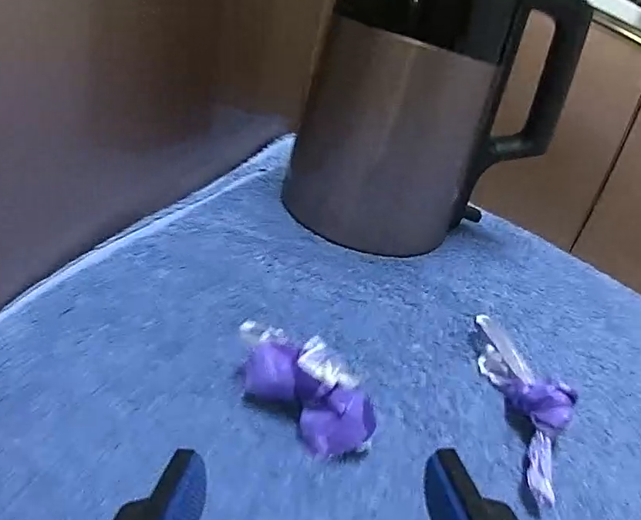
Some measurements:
Q: Compare the depth of the blue towel at pixel [15, 432] and the kettle at pixel [385, 124]. Which is farther?
A: The kettle
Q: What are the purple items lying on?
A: The purple items are lying on a blue cloth.
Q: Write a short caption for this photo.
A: Purple wrapped candies and a metallic jug with a black handle sit on a blue cloth.
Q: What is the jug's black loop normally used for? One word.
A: Holding
Q: What distance separates pixel [412, 195] from the camera? A rough figure will do.
A: 0.34 m
